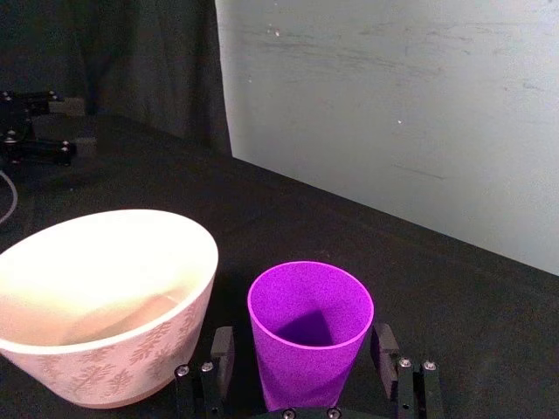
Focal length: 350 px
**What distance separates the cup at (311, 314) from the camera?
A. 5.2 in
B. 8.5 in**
B

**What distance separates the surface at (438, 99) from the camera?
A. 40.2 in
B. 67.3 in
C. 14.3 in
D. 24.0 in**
D

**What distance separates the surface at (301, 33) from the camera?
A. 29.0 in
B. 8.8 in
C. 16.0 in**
A

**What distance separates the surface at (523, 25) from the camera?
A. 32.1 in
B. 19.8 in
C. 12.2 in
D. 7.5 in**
B

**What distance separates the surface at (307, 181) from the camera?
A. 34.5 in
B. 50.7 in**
A

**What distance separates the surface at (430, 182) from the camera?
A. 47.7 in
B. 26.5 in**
B

